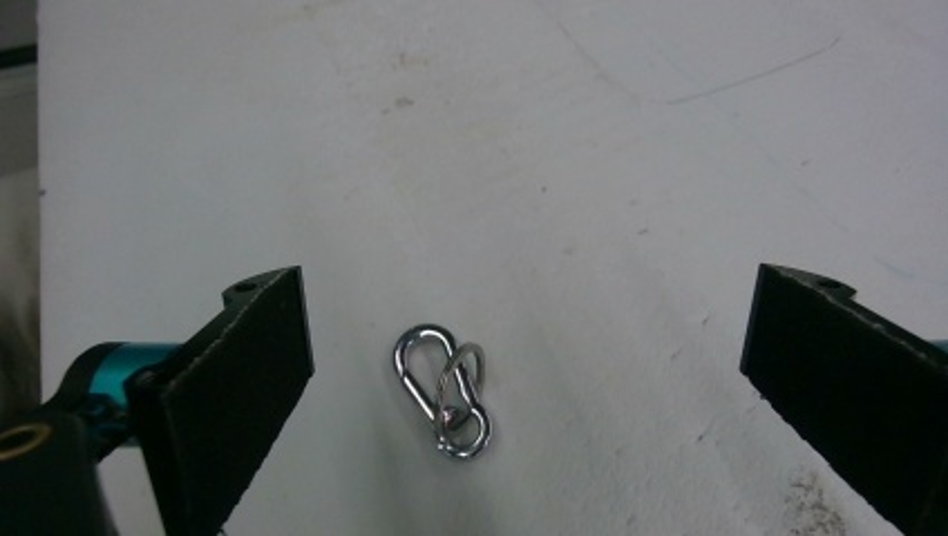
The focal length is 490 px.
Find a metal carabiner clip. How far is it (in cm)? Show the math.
Location: (448, 418)
Edges: (420, 327), (486, 446)
Span in the image = sqrt((486 - 420)^2 + (446 - 327)^2) = 136 px
True span: about 4.6 cm
Distance = focal length * true span / span in the image = 490 * 4.6 / 136 = 16.6 cm
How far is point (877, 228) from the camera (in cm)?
19.8
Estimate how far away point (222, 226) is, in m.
0.20
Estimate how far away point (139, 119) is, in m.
0.23
